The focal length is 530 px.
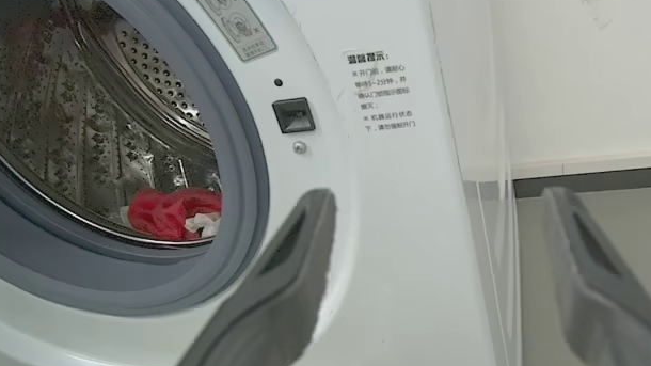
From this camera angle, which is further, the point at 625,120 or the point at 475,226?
the point at 625,120

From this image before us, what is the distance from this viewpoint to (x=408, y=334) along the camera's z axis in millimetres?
396

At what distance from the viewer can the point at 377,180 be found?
1.062 ft

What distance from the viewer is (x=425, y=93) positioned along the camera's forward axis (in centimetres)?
28.3

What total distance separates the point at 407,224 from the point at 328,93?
0.097m

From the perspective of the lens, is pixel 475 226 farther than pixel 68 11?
No

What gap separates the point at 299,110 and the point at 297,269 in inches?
9.98

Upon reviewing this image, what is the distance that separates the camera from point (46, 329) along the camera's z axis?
22.04 inches

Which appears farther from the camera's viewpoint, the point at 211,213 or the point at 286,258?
the point at 211,213

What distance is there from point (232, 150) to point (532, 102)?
26.65 inches

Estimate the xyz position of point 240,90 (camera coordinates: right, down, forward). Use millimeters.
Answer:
(-52, -59, 345)

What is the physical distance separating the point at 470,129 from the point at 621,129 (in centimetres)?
64.8

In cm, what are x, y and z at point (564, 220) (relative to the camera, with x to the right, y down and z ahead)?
(4.5, 0.7, 9.3)

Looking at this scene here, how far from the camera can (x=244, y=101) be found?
0.349m

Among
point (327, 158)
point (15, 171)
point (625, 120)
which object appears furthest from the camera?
point (625, 120)

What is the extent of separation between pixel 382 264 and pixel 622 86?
67.6 cm

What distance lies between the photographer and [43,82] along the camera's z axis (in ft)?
2.533

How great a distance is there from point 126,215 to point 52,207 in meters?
0.153

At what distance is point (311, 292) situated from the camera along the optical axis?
0.304ft

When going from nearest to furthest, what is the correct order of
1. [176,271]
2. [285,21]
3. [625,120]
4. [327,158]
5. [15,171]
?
[285,21]
[327,158]
[176,271]
[15,171]
[625,120]

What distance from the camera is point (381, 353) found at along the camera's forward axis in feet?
1.362

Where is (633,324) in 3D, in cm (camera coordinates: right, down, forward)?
(4.5, 2.1, 7.0)

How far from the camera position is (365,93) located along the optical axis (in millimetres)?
294
